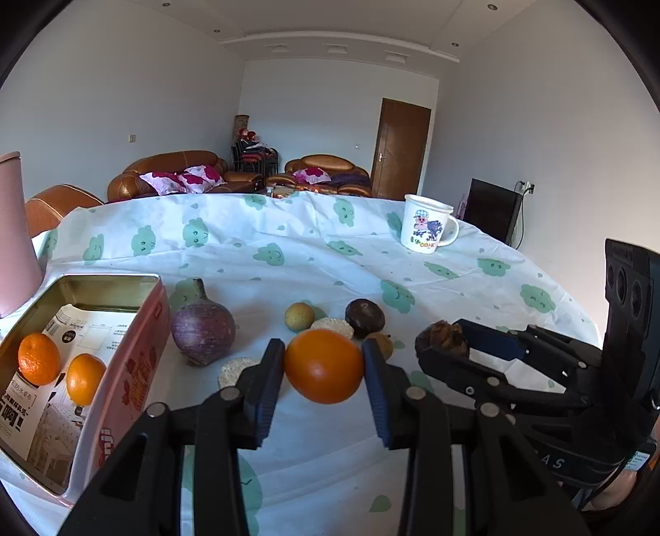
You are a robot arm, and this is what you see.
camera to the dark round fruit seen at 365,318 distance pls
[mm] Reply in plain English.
About 224 millimetres.
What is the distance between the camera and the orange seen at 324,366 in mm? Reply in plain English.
101 millimetres, roughly.
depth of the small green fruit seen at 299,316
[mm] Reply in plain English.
It's about 220 millimetres away.
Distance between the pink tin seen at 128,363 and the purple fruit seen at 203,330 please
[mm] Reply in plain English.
About 60 millimetres, straight-line.
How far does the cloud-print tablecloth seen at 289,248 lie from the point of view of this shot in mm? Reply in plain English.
Approximately 377 millimetres.
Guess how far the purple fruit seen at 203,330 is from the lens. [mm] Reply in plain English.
The purple fruit seen at 203,330 sits about 160 millimetres away.
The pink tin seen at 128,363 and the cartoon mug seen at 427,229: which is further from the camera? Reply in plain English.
Probably the cartoon mug.
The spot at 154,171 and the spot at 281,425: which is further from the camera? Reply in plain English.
The spot at 154,171 is the more distant one.
